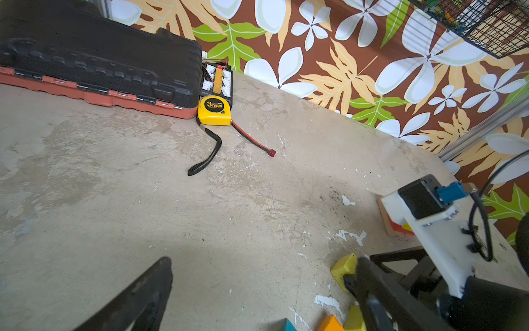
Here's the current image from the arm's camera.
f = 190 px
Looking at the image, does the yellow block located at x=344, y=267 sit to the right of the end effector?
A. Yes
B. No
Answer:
A.
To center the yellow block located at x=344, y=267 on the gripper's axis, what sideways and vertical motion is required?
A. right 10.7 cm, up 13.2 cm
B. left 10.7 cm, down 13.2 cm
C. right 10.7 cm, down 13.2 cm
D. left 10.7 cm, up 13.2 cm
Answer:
C.
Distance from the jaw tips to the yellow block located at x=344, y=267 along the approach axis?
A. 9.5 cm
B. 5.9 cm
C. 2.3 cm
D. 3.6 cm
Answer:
A.
